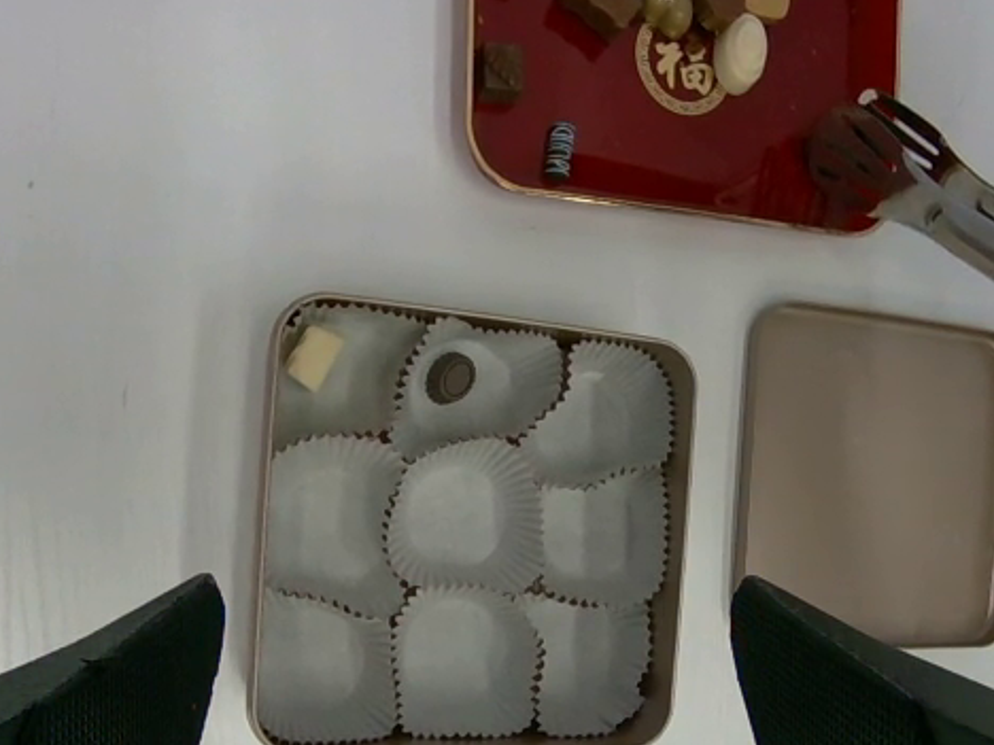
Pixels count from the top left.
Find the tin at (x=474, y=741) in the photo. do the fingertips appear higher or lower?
higher
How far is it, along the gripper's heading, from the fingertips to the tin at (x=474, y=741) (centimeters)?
~7 centimeters
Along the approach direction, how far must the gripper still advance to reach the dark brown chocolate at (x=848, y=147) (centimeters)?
~31 centimeters
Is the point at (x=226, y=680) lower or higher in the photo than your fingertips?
lower
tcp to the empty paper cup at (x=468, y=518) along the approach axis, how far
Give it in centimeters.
~16 centimeters
